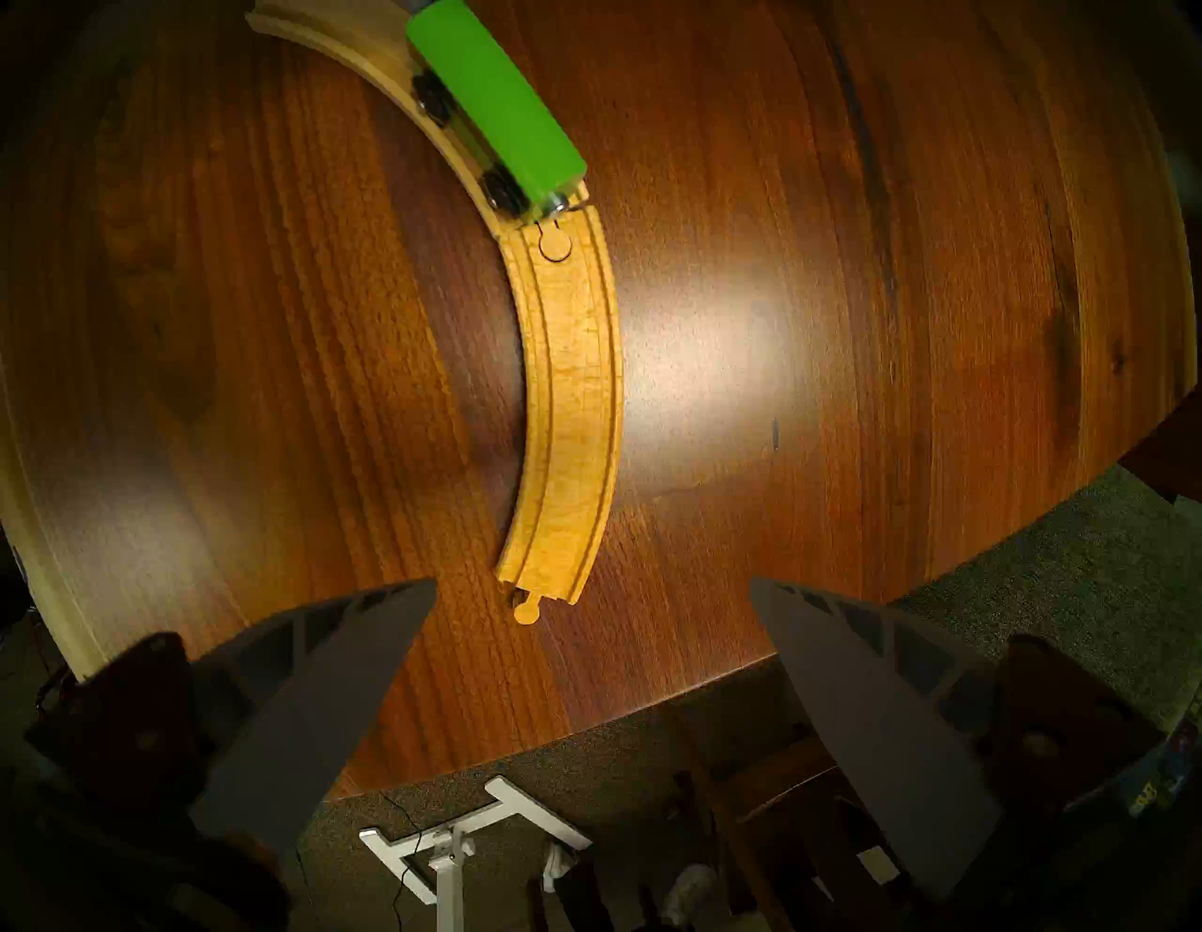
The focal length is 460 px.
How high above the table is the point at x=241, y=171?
Its height is 0.0 cm.
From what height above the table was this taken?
The camera is at 19.5 cm.
